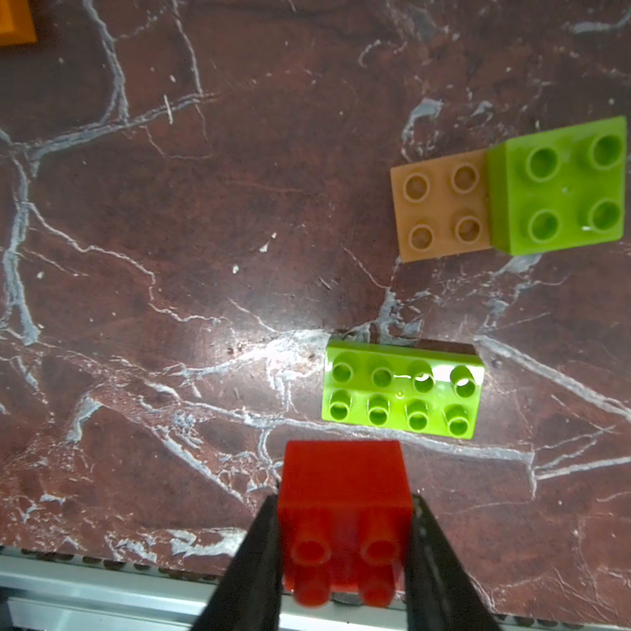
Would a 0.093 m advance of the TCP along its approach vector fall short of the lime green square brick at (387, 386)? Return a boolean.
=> False
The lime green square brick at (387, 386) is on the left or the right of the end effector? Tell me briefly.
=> The lime green square brick at (387, 386)? right.
